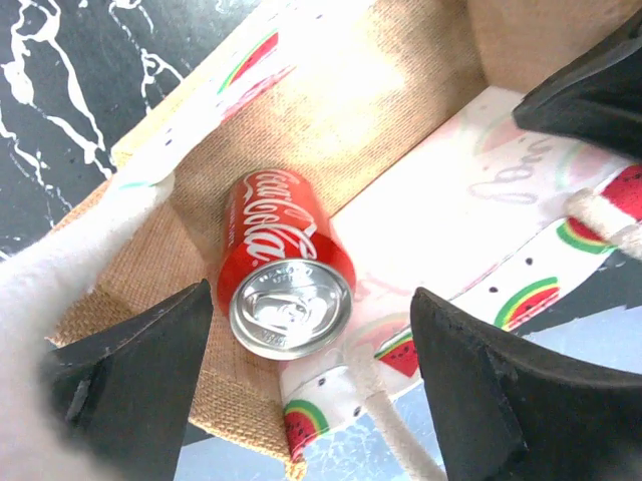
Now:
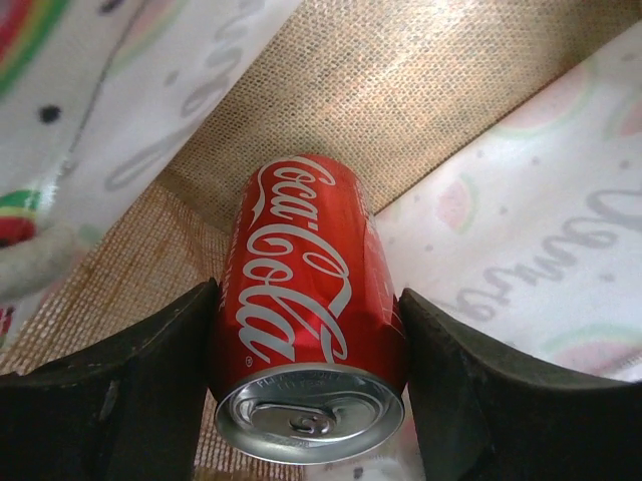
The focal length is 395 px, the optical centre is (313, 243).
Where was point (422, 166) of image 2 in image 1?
[359, 184]
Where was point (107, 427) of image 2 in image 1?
on the gripper
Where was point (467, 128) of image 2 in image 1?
[390, 155]
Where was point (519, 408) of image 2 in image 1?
on the gripper
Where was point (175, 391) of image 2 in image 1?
on the gripper
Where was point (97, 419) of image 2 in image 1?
on the gripper
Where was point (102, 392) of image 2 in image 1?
on the gripper
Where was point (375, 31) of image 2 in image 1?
[322, 84]
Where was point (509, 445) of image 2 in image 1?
on the gripper
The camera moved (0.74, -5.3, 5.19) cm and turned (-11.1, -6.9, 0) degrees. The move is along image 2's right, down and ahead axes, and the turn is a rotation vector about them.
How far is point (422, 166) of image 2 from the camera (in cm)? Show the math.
Same point in image 1: (359, 184)
Lens distortion: small
Without the rotation = (359, 184) rotated by (11.1, 6.9, 0) degrees = (412, 100)
Disparity in y = 100 - 166 = -66 px
Pixels from centre = 100 - 243 = -143 px
Depth = (focal length · move down - pixels from centre · move ahead) / disparity = (395 · (-5.3) - (-143) · 5.19) / (-66) = (-2093.5 - (-742.17)) / (-66) = -1351.33 / (-66) = 20.5 cm
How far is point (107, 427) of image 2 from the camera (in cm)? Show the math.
Same point in image 1: it moves with the camera, so can't triangulate
Depth ≈ 6.9 cm
